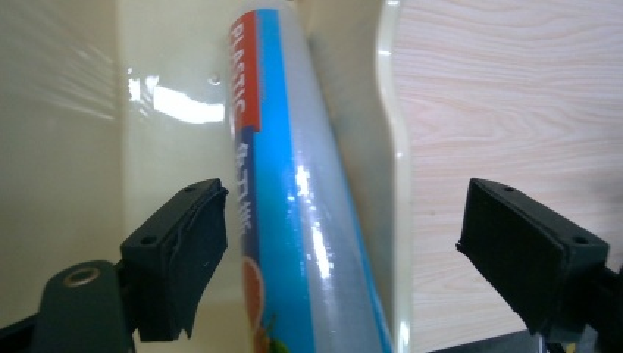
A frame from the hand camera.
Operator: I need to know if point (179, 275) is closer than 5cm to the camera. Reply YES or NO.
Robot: NO
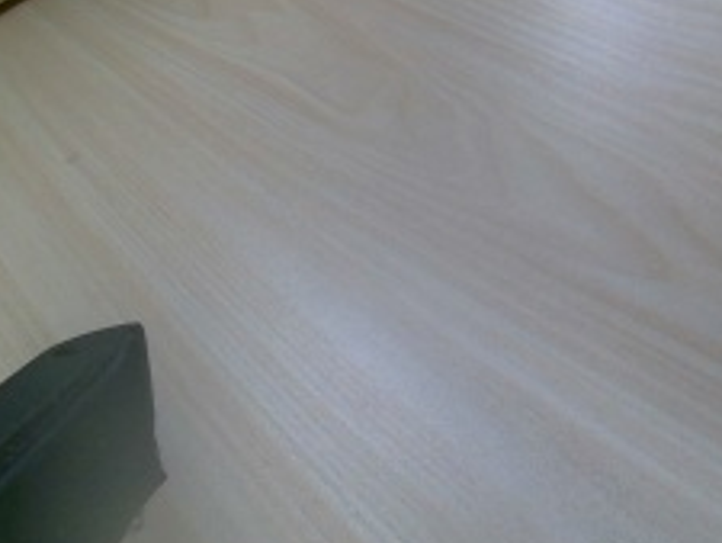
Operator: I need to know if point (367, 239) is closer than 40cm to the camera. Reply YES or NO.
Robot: YES
